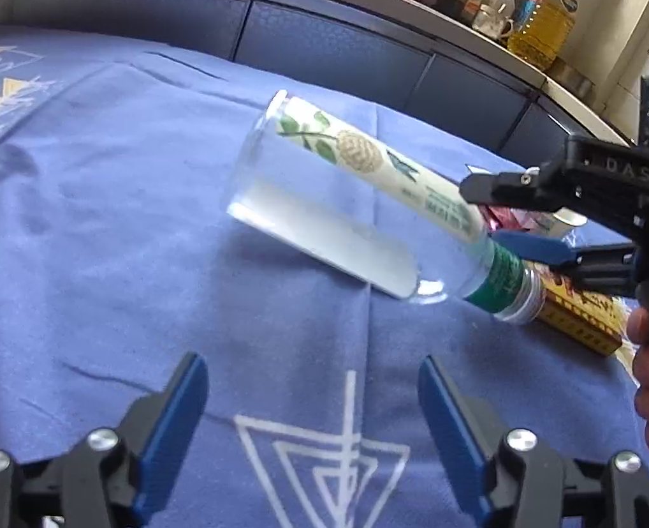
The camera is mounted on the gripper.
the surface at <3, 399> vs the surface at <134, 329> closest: The surface at <3, 399>.
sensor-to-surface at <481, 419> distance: 8.6 cm.
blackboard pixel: Not in the image.
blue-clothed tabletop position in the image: <82, 184>
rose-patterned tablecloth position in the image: Rose-patterned tablecloth not visible.
